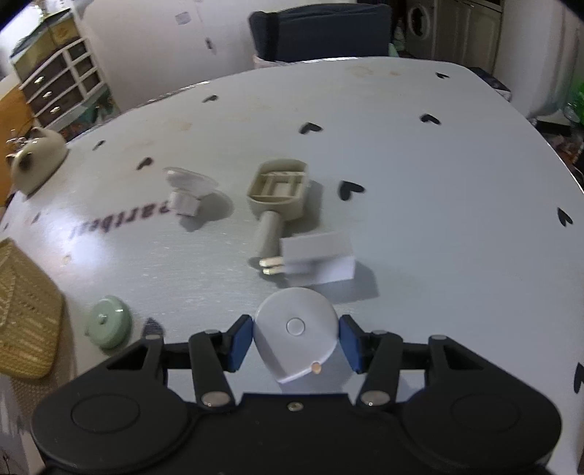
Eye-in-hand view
Operator: What's the range from the camera to point (352, 39)? In inches, please. A rough figure will do.
Robot: 22 inches
Operator: how far away is point (399, 170) from the camera in this shot
In inches, please. A rough figure will do.
Robot: 10 inches
Operator: How far off is point (275, 111) from whoever took this picture? In inches, please. A rough figure will do.
Robot: 14 inches
Operator: From where the camera sits, does point (169, 148) lie nearer than point (194, 34)? Yes or no?
Robot: yes
Operator: Which is at less depth: point (196, 118) or point (280, 194)?
Robot: point (280, 194)
Operator: Estimate how far point (275, 111) lies from point (399, 170) in the physical scene. In inches, please. A rough figure will do.
Robot: 8 inches
Operator: What is the direct line distance between point (194, 34) and point (280, 194)? In inches, please. A rough figure will do.
Robot: 44 inches
